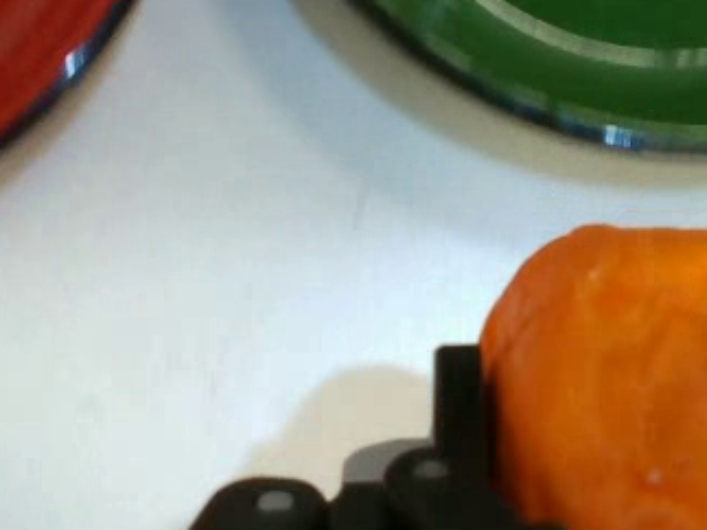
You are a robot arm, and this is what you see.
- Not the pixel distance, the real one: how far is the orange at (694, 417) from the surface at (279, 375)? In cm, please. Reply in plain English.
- Looks like 20.0 centimeters.
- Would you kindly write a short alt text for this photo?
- A black gripper beside a rounded orange object on a white surface, with the edges of red and green dishes in view.
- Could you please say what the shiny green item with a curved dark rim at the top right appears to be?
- It appears to be a plate or shallow dish, only partly in view.
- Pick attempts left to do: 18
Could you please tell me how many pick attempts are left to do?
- There are 18 pick attempts left to do.
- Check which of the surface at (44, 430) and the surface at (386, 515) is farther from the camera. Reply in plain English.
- The surface at (44, 430) is the more distant one.
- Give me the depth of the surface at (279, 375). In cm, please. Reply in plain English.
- Roughly 33.9 centimeters from the viewpoint.
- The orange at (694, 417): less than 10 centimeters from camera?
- No.
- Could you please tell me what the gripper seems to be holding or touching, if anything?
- A rounded orange object
